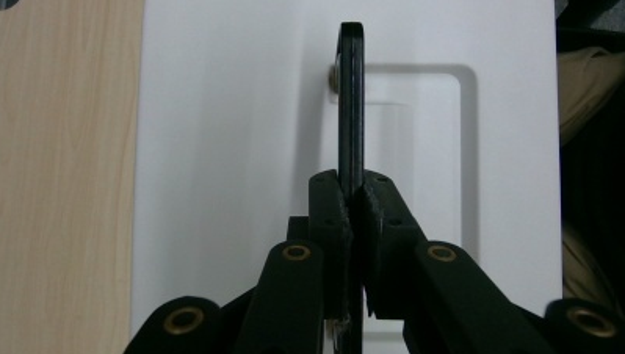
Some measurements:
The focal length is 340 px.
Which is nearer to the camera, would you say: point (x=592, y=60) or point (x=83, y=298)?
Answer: point (x=83, y=298)
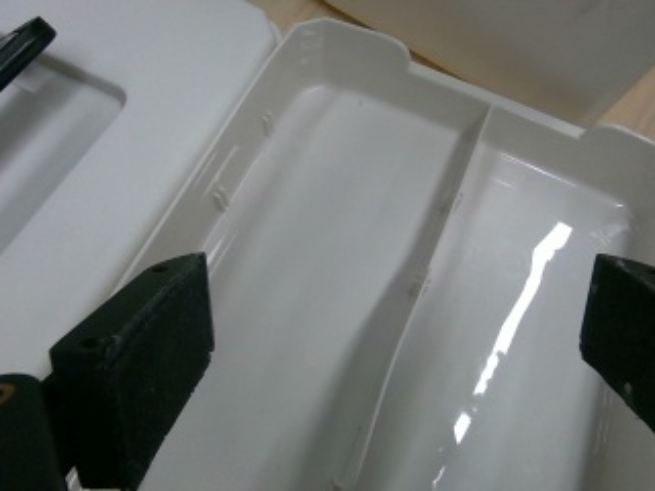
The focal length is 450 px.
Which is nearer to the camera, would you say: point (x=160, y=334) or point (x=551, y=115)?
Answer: point (x=160, y=334)
